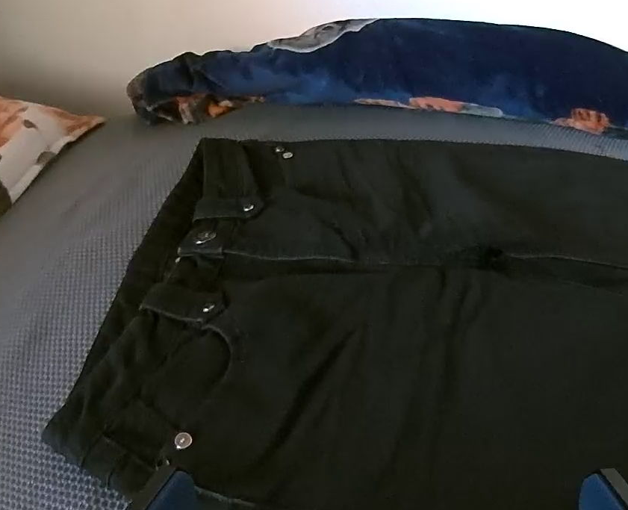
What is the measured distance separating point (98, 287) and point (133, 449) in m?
0.172

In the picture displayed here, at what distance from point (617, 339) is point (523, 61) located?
0.357m

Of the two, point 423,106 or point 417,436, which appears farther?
point 423,106

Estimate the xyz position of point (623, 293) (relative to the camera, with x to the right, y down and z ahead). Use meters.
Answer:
(0.224, 0.020, 0.280)

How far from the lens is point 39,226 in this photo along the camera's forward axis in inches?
17.76

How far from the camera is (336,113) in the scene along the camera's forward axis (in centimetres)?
54.4

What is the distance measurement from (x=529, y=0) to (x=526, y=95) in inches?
5.95

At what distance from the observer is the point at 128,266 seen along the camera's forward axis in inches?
13.85

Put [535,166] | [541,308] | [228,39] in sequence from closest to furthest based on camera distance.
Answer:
[541,308], [535,166], [228,39]

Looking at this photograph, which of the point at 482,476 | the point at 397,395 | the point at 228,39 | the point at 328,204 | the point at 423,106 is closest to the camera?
the point at 482,476

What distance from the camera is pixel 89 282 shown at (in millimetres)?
363

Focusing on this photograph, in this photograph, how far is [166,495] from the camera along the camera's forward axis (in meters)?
0.091

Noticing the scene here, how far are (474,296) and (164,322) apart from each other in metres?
0.206

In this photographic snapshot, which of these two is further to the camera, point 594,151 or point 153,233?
point 594,151

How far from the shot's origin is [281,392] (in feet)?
0.815

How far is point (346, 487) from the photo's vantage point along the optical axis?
20.2 centimetres

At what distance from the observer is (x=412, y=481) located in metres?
0.200

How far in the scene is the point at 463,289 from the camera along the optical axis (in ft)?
0.970

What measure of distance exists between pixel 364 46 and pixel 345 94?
64 mm

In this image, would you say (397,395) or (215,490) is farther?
(397,395)

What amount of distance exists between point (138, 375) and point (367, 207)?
21.0 centimetres

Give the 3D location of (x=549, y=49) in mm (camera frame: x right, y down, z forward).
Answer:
(264, -258, 458)

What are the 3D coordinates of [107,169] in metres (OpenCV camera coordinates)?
(-0.256, -0.113, 0.522)
